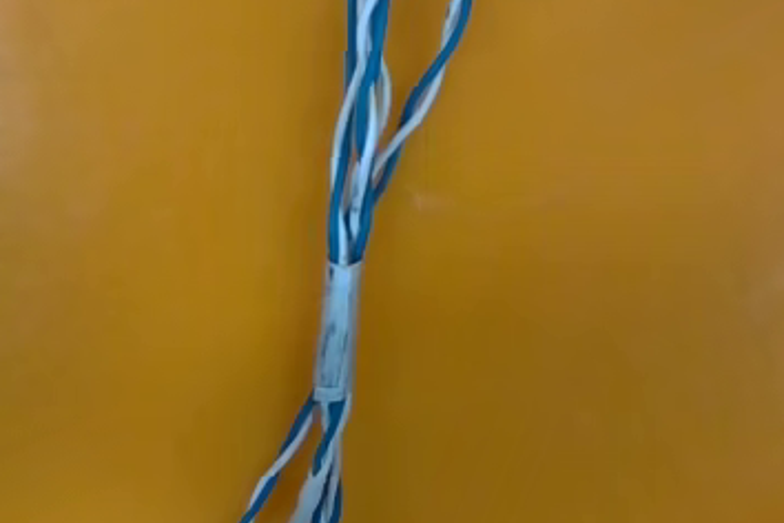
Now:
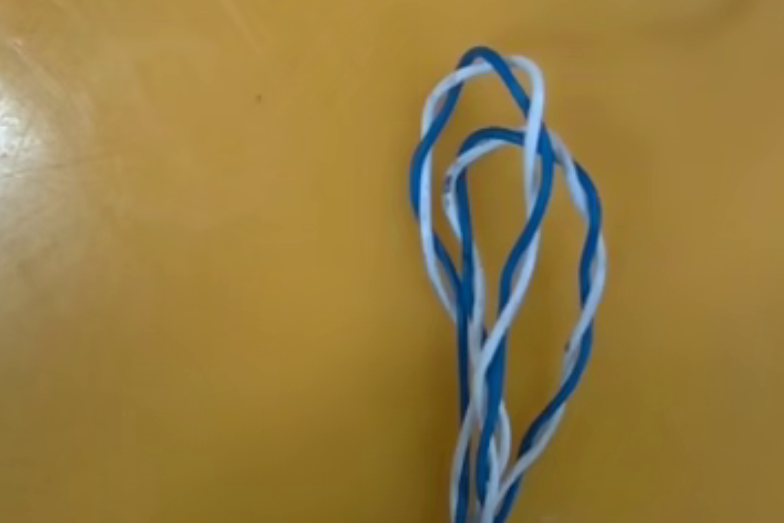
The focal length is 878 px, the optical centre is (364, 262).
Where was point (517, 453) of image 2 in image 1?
[397, 122]
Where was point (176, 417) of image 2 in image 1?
[75, 62]
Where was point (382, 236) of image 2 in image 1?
out of view
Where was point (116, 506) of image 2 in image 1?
[12, 153]
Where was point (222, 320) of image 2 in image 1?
out of view
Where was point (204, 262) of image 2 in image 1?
out of view
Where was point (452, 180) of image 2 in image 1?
out of view
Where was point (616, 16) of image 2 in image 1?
out of view
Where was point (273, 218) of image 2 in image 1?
out of view
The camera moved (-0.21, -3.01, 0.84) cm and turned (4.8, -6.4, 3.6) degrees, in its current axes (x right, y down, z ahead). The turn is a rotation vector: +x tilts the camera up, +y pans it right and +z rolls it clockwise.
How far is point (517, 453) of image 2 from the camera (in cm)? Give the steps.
Match in image 1: (397, 122)
Lens distortion: small
Without the rotation = (397, 122) rotated by (-4.8, 6.4, -3.6) degrees = (489, 191)
Parallax in y = 191 − 453 = -262 px
Pixels from centre = 191 − 262 = -71 px
Depth = (focal length × move down − pixels from centre × move ahead) ÷ parallax = (878 × (-3.01) − (-71) × 0.84) ÷ (-262) = (-2642.78 − (-59.64)) ÷ (-262) = -2583.14 ÷ (-262) = 9.9 cm
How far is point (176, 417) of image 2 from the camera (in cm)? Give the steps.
Match in image 1: (75, 62)
Lens distortion: small
Without the rotation = (75, 62) rotated by (-4.8, 6.4, -3.6) degrees = (174, 158)
Parallax in y = 158 − 417 = -259 px
Pixels from centre = 158 − 262 = -104 px
Depth = (focal length × move down − pixels from centre × move ahead) ÷ parallax = (878 × (-3.01) − (-104) × 0.84) ÷ (-259) = (-2642.78 − (-87.36)) ÷ (-259) = -2555.42 ÷ (-259) = 9.9 cm
